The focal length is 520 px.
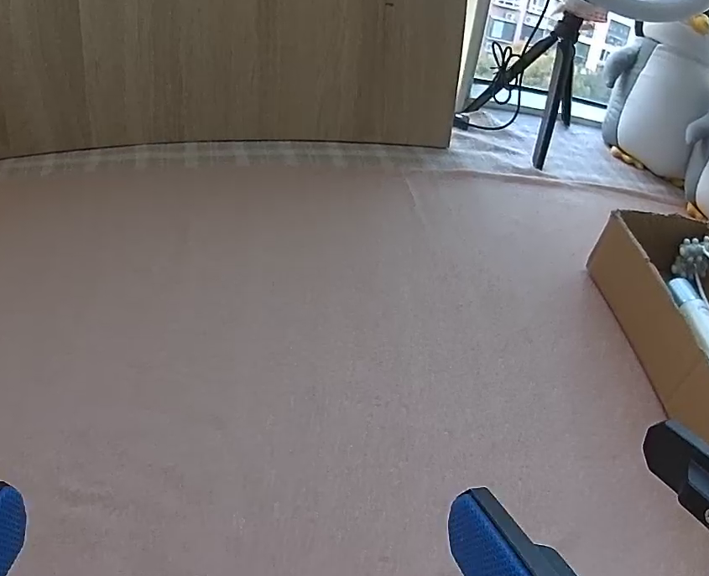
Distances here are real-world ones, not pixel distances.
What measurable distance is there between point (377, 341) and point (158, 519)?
0.175 m

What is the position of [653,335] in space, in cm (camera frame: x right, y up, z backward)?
(23.4, -3.0, -35.2)

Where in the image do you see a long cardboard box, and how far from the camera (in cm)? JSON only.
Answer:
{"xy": [655, 317], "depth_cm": 34.9}

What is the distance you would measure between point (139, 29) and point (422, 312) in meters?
0.353

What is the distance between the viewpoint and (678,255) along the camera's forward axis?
0.449 meters

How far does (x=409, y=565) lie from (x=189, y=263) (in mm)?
250

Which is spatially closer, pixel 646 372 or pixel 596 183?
pixel 646 372

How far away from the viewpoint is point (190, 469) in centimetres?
24.8

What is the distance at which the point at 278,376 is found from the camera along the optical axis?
0.302 metres

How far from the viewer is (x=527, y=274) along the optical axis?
416 millimetres

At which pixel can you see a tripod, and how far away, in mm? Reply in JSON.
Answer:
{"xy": [564, 49], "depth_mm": 530}

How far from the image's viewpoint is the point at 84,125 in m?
0.442

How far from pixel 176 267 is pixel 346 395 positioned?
154mm

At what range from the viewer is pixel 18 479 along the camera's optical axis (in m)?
0.219

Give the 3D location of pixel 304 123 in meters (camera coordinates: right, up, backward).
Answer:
(-0.045, 0.165, -0.502)

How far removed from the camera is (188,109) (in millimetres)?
464

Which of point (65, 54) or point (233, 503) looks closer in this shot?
point (233, 503)

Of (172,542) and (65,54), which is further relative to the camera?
(65,54)

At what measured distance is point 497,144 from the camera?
584mm
